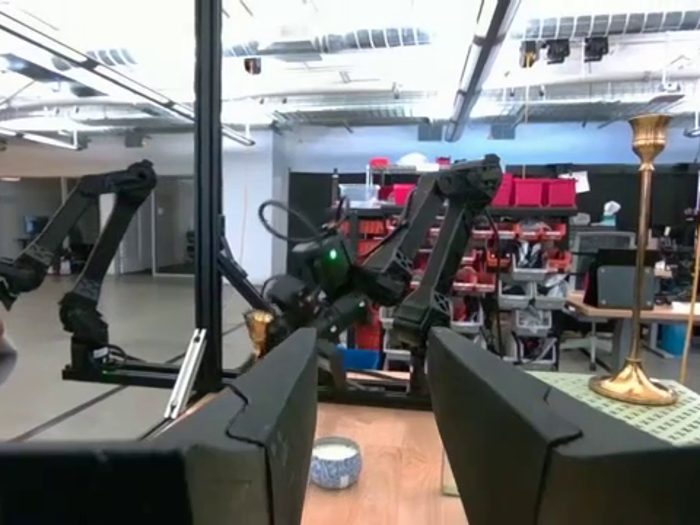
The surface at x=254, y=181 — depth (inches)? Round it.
That's 201 inches.
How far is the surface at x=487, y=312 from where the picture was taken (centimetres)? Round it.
240 centimetres, roughly.
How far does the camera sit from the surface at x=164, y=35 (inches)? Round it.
Its depth is about 141 inches.
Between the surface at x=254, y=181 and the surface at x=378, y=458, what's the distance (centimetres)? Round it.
About 478 centimetres, straight-line.
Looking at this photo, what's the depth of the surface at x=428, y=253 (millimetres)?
The depth is 774 millimetres.
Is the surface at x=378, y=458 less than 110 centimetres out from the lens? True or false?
true
